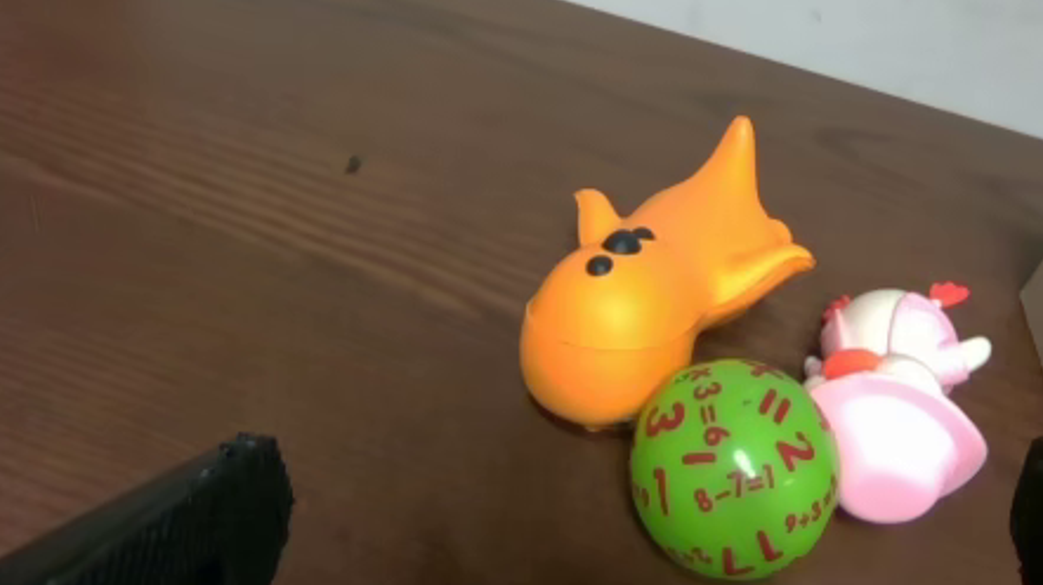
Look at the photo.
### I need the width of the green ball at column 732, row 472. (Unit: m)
0.061 meters

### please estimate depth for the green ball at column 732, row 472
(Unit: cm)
21.3 centimeters

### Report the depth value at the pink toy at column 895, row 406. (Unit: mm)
253 millimeters

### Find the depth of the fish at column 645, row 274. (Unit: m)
0.255 meters

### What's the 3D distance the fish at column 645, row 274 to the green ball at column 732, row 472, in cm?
7.1 centimeters

